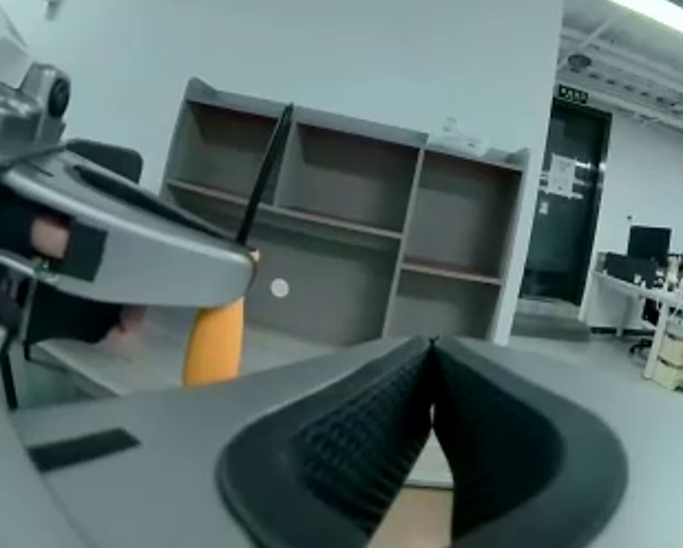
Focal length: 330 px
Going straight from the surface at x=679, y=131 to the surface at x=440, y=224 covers 427 centimeters.
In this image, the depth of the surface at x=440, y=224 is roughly 83 centimeters.
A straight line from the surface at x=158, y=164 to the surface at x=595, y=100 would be 403 centimeters long.
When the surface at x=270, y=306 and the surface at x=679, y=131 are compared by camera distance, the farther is the surface at x=679, y=131.
